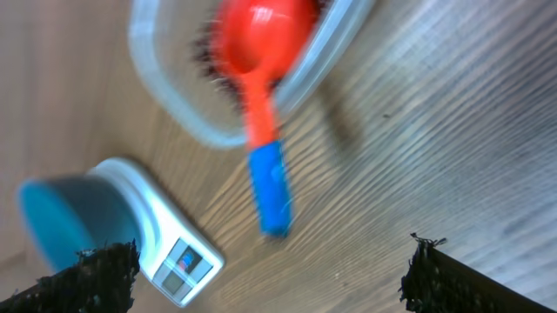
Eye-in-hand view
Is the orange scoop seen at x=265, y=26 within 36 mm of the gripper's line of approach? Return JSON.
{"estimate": false}
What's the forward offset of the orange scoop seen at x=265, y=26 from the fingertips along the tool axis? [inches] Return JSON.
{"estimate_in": 4.0}
